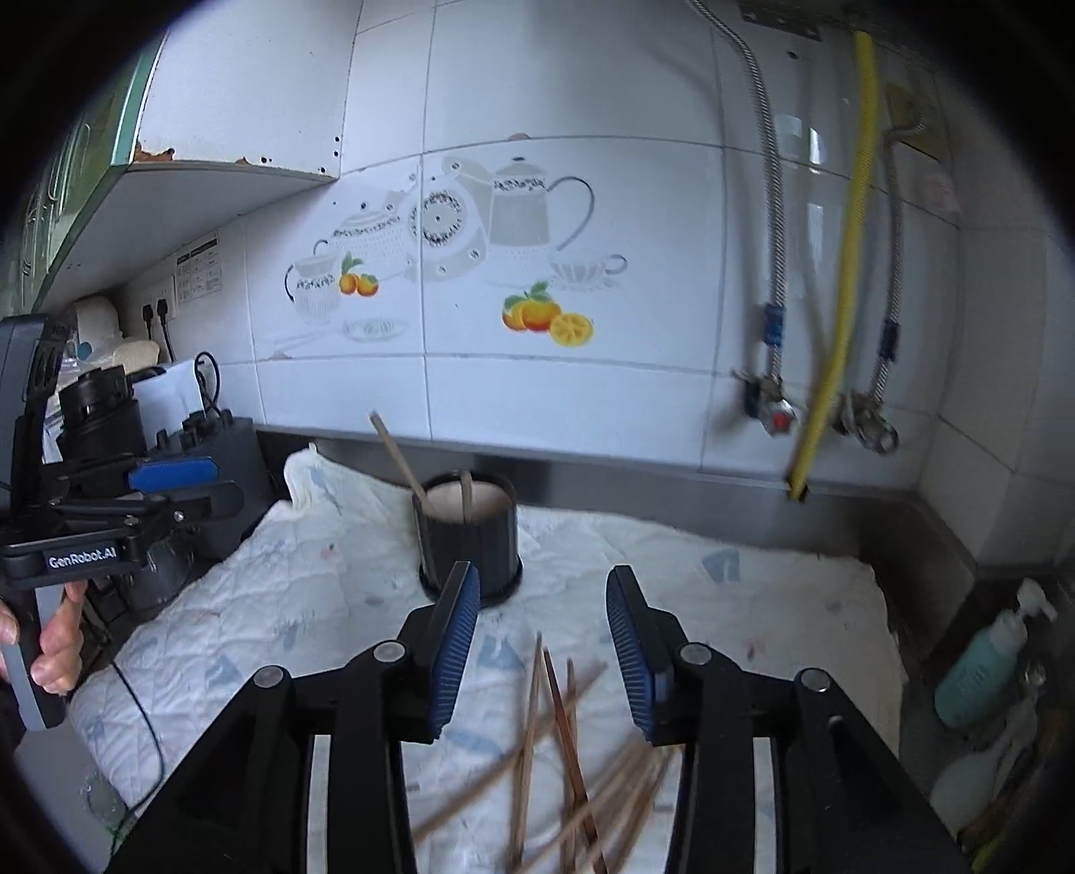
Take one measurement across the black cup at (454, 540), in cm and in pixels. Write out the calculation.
Physical span ≈ 9.7 cm
Edge pixels: (418, 543), (517, 536)
Apparent span = √((517 − 418)² + (543 − 536)²) = 99 px
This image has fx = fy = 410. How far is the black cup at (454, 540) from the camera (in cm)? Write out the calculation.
Distance from the camera = focal length × physical span / apparent span = 410 × 9.7 / 99 = 40.2 cm
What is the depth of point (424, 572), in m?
0.422
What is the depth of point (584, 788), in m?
0.222
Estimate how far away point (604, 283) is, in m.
0.393
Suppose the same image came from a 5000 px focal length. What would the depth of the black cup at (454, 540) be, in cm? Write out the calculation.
Distance from the camera = focal length × physical span / apparent span = 5000 × 9.7 / 99 = 489.9 cm
